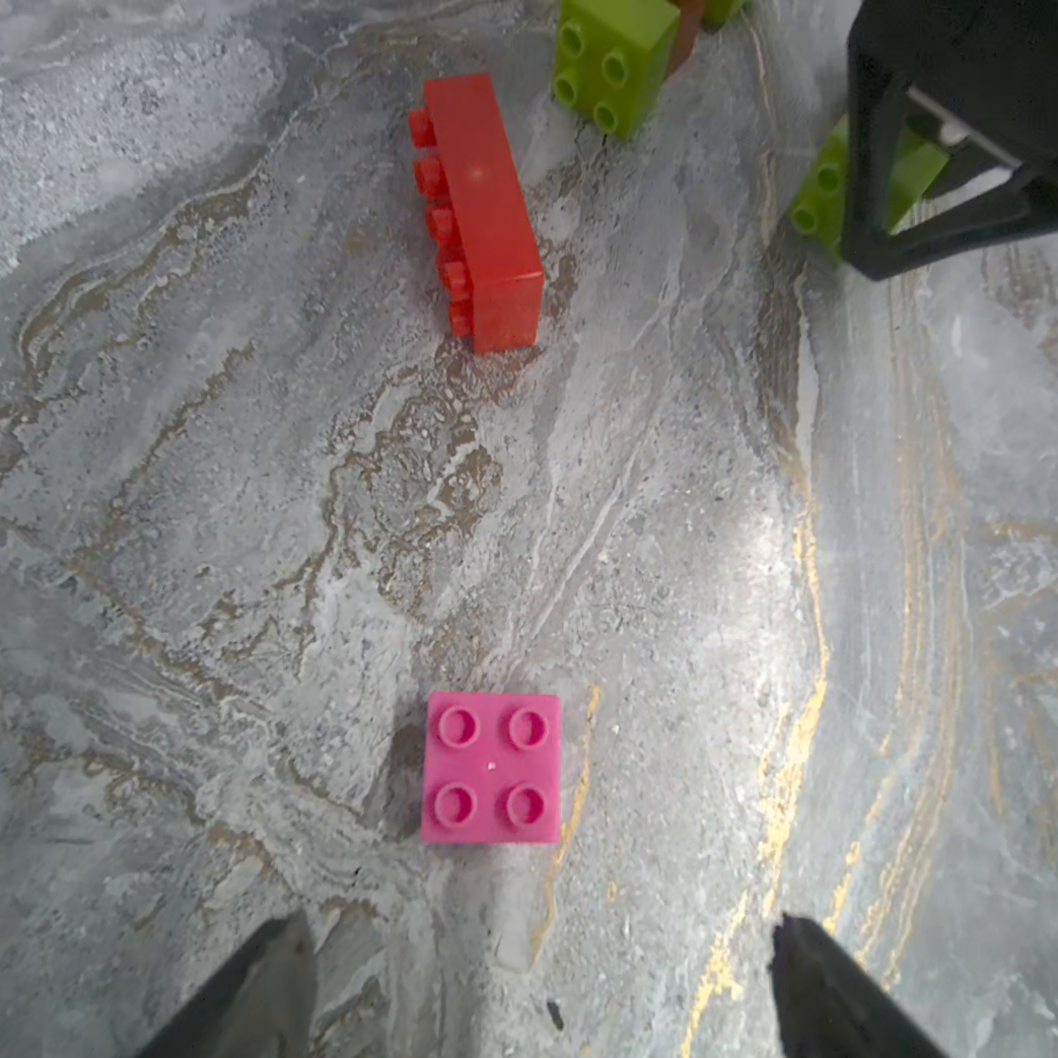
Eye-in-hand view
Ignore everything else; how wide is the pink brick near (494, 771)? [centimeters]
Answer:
3.1
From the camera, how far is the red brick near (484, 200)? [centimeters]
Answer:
17.5
